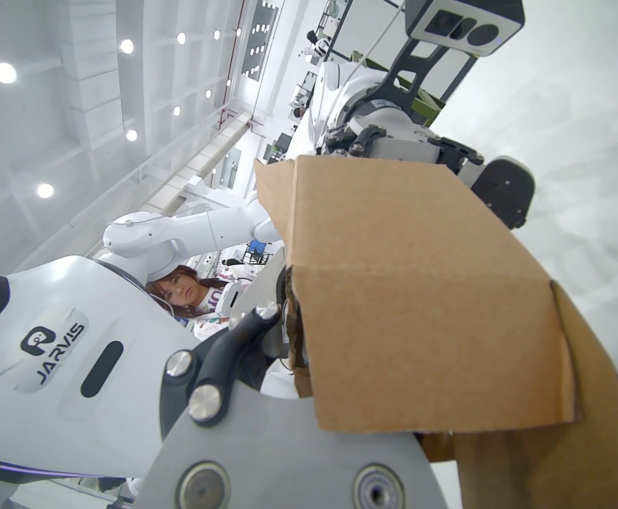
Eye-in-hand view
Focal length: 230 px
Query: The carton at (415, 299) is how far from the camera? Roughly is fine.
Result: about 6 centimetres
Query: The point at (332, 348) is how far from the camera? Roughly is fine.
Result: about 5 centimetres
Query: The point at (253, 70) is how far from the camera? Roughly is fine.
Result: about 595 centimetres
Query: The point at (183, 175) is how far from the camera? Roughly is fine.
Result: about 554 centimetres
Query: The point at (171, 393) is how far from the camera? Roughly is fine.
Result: about 6 centimetres
